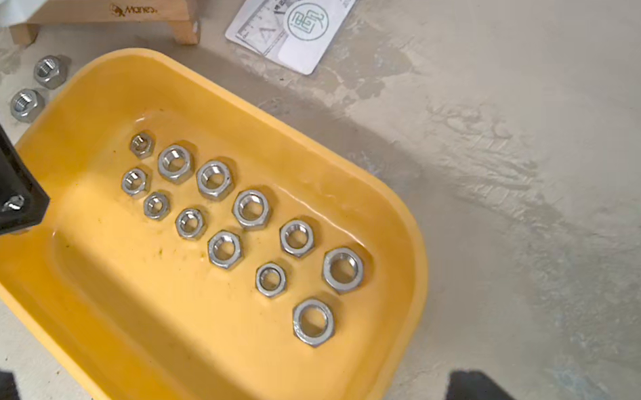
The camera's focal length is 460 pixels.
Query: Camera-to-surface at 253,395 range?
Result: 28.4 cm
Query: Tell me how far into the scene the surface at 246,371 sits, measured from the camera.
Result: 28.7 cm
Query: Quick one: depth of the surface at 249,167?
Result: 32.2 cm
